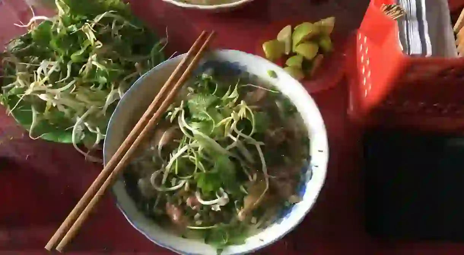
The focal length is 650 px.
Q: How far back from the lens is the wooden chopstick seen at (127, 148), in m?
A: 0.575m.
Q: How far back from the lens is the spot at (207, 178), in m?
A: 0.574m.
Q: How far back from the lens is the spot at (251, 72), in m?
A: 0.620m.
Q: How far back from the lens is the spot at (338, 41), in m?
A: 0.707m.
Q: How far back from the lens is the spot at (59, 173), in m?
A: 0.650m.
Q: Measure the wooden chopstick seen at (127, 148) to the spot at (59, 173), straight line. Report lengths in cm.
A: 11.3cm.
